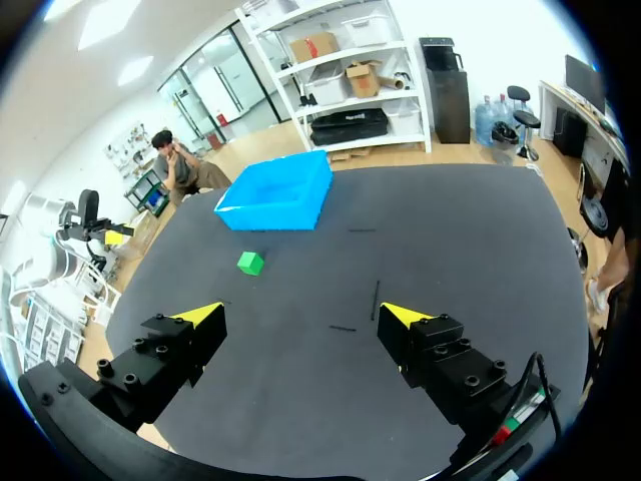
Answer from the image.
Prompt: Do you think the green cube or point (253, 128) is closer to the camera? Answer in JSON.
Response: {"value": "green cube"}

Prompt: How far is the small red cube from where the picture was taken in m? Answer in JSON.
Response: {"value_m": null}

